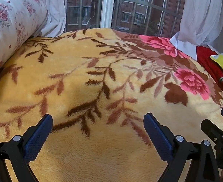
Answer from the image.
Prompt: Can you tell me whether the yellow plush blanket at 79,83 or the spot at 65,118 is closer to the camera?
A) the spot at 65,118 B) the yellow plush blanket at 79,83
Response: A)

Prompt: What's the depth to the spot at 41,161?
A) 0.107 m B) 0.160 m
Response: A)

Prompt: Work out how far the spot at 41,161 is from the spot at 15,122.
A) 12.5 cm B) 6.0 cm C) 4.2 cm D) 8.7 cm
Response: D)

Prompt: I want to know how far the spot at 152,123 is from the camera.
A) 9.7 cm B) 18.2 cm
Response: A)

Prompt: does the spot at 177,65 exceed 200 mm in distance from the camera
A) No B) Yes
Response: B)

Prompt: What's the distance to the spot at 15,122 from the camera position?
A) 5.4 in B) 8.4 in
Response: A)

